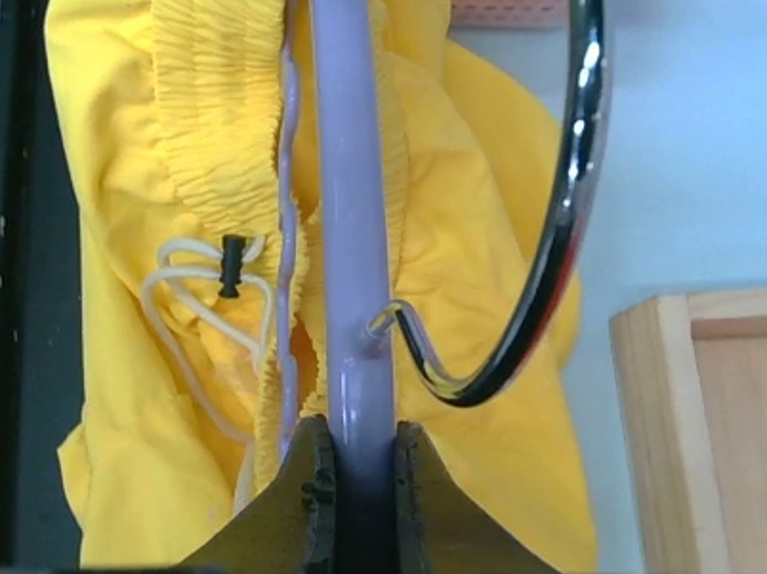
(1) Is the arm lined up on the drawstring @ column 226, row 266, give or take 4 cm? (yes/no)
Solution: no
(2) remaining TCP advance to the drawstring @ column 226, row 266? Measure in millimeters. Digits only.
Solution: 124
